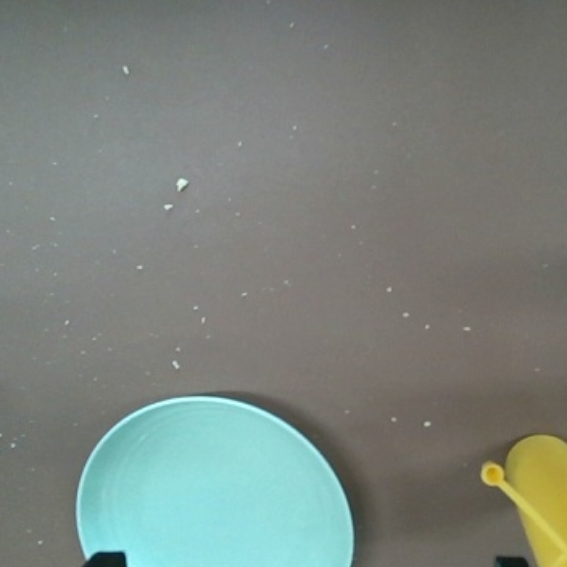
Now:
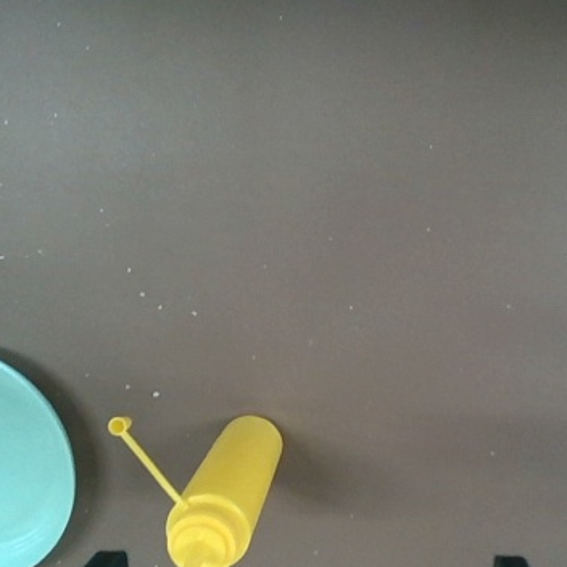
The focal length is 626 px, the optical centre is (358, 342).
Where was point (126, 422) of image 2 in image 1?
[498, 468]
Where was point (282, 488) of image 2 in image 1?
out of view
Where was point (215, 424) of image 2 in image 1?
[496, 449]
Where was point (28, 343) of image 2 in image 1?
[279, 385]
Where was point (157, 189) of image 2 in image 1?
[415, 194]
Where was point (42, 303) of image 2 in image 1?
[293, 339]
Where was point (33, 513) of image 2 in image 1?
out of view
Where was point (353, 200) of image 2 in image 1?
out of view
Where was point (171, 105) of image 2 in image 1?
[426, 97]
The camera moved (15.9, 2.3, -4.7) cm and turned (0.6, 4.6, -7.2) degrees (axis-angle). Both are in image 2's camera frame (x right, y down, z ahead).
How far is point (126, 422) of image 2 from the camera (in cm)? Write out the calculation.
In image 1: (498, 468)
Lens distortion: small
With the camera's turn undone = (498, 468) rotated by (-0.6, -4.6, 7.2) degrees = (429, 486)
Disparity in x = 429 − 126 = 303 px
Pixels from centre = 429 − 358 = 71 px
Depth = (focal length × move right − pixels from centre × move ahead) / disparity = (626 × 15.9 − 71 × (-4.7)) / 303 = (9953.4 − (-333.7)) / 303 = 10287.1 / 303 = 34.0 cm
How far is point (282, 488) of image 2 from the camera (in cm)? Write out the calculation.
In image 1: out of view, so can't triangulate
Depth ≈ 48.3 cm
